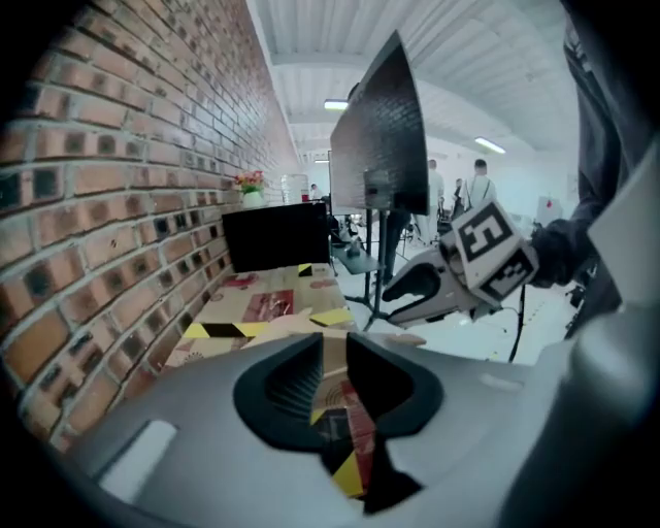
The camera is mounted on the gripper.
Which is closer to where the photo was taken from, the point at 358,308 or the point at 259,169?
the point at 259,169

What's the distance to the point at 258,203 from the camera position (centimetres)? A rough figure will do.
roughly 67 centimetres

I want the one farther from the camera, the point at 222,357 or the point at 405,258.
the point at 405,258

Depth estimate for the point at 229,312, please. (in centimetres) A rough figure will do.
roughly 34 centimetres

